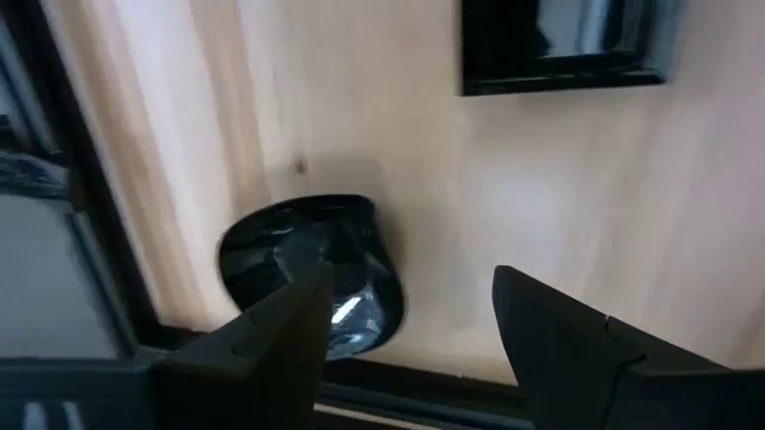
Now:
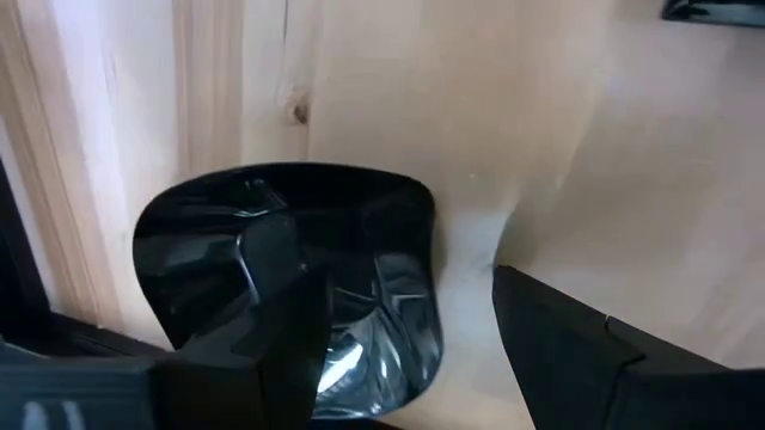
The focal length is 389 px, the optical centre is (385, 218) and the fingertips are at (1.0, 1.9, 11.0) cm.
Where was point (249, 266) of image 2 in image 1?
[287, 265]
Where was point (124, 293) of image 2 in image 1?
[209, 301]
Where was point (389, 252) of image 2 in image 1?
[366, 241]
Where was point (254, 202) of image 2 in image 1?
[282, 223]
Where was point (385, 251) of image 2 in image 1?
[364, 241]
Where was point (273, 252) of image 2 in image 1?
[299, 253]
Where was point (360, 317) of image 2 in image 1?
[356, 290]
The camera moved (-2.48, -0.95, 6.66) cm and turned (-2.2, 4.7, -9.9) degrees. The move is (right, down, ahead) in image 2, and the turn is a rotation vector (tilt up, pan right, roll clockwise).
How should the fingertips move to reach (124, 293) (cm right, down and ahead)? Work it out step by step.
Match in image 1: (209, 301)
Lens distortion: small
Corrected for the turn = (209, 301) rotated by (2.2, -4.7, 9.9) degrees = (159, 253)
Parallax in y = 253 − 293 = -40 px
Pixels from centre = 253 − 218 = 35 px
Depth = (focal length × move down − pixels from centre × move ahead) / parallax = (389 × (-0.95) − 35 × 6.66) / (-40) = (-369.55 − 233.1) / (-40) = -602.65 / (-40) = 15.1 cm
Right of the camera = (x − centre x) × depth / focal length = (124 − 385) × 15.1 / 389 = -10.1 cm
Down from the camera = (y − centre y) × depth / focal length = (293 − 218) × 15.1 / 389 = 2.9 cm
From the fingertips = (right, down, depth) − fingertips = (-10.1, 2.9, 15.1) − (1.0, 1.9, 11.0) = (-11.1, 1.0, 4.1) cm
Between the fingers? no
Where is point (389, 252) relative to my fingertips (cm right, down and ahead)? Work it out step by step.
Match in image 1: (366, 241)
Lens distortion: small
Corrected for the turn = (366, 241) rotated by (2.2, -4.7, 9.9) degrees = (332, 220)
Parallax in x = 332 − 389 = -57 px
Pixels from centre = 332 − 385 = -53 px
Depth = (focal length × move right − pixels from centre × move ahead) / parallax = (389 × (-2.48) − (-53) × 6.66) / (-57) = (-964.72 − (-352.98)) / (-57) = -611.74 / (-57) = 10.7 cm
Right of the camera = (x − centre x) × depth / focal length = (389 − 385) × 10.7 / 389 = 0.1 cm
Down from the camera = (y − centre y) × depth / focal length = (252 − 218) × 10.7 / 389 = 0.9 cm
From the fingertips = (right, down, depth) − fingertips = (0.1, 0.9, 10.7) − (1.0, 1.9, 11.0) = (-0.9, -1.0, -0.3) cm
Between the fingers? yes
